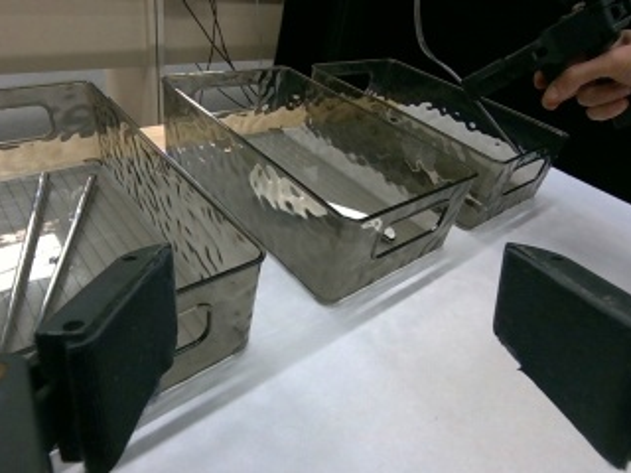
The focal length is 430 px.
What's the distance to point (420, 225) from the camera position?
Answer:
about 0.40 m
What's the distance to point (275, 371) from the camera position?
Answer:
about 0.26 m
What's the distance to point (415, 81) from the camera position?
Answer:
about 0.58 m
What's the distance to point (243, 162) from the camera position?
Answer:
about 0.33 m
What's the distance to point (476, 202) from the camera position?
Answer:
about 0.40 m
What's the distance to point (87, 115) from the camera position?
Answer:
about 0.37 m
